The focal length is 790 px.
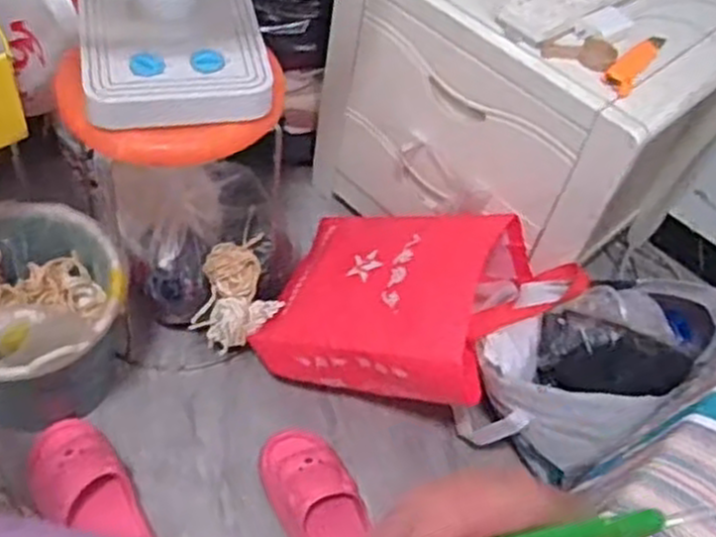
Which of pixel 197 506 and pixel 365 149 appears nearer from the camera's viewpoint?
pixel 197 506

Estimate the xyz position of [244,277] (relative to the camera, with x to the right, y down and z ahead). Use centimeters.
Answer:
(-16.8, 1.4, 116.1)

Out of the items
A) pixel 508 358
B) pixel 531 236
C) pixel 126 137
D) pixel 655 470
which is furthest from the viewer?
pixel 531 236

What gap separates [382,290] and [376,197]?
11.33 inches

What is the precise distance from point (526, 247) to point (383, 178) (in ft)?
0.892

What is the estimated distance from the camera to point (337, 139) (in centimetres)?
133.7

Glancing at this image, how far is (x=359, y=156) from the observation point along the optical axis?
4.298 feet

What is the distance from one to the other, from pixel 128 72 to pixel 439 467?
682mm

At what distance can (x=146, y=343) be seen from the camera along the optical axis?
3.938ft

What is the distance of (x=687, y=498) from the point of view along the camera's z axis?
2.033 ft

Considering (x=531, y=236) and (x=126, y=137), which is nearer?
(x=126, y=137)

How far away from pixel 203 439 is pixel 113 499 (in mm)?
158

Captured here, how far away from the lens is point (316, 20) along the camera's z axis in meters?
1.302

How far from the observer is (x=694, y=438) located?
0.654 meters

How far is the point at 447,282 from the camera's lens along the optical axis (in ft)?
3.436

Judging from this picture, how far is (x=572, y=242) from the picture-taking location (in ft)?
3.528

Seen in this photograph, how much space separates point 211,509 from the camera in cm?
107.7

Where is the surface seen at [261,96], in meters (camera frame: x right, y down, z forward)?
(-0.115, -0.205, 0.933)

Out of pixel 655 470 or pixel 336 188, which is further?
pixel 336 188

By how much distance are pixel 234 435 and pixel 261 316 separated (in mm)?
174

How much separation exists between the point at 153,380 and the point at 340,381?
0.951 feet

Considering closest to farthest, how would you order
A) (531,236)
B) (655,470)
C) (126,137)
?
1. (655,470)
2. (126,137)
3. (531,236)

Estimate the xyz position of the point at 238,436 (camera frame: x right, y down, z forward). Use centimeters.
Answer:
(-17.3, 24.1, 114.3)
